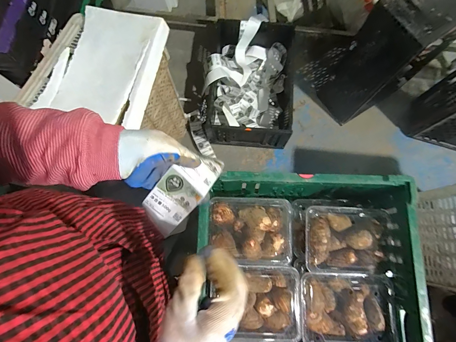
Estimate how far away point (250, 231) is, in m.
0.492
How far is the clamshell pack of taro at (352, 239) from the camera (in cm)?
51.4
